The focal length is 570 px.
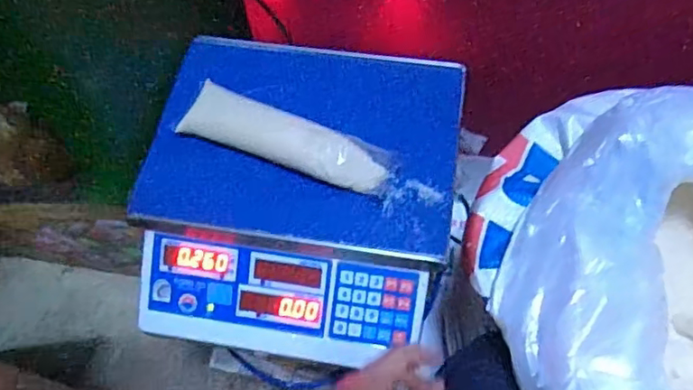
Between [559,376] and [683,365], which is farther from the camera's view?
[683,365]

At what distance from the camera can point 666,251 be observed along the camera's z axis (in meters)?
0.578

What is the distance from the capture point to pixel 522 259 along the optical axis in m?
0.456

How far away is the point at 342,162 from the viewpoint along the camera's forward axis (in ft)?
1.713

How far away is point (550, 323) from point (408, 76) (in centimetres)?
30.7

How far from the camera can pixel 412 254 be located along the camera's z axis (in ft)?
1.692

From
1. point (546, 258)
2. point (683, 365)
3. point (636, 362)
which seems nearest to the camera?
point (636, 362)

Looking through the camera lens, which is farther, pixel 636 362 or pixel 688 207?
pixel 688 207

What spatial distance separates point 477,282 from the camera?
0.500 meters

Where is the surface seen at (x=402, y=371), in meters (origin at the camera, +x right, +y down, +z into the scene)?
(0.041, 0.129, 0.419)

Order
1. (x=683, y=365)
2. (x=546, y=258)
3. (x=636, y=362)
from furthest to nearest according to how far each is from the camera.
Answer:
(x=683, y=365)
(x=546, y=258)
(x=636, y=362)

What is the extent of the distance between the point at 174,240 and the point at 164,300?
2.37 inches

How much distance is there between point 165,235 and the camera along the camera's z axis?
55.4 cm

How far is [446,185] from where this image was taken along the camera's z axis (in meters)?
0.543

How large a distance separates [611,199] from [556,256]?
0.209ft

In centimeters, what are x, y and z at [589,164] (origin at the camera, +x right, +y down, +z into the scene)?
(18.4, -2.3, 43.4)

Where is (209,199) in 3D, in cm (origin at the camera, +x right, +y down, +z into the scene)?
(-13.4, 0.4, 55.9)

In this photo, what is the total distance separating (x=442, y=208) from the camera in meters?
0.534

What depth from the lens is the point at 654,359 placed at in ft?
1.302

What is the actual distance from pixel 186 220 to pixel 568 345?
355 mm

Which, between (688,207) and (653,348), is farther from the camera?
(688,207)

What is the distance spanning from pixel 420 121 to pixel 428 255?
150 mm

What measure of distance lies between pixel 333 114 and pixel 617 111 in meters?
0.269
